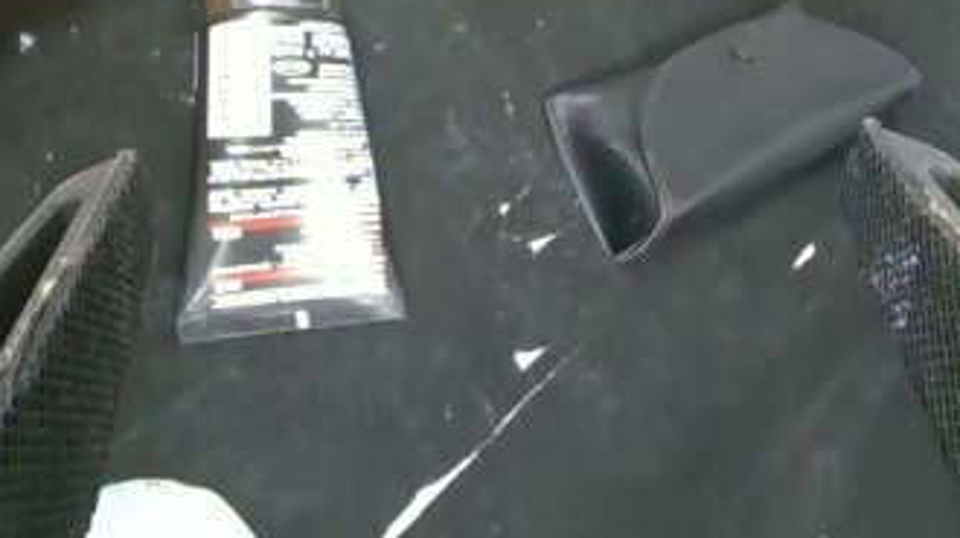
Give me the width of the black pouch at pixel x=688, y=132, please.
~6.6 centimetres
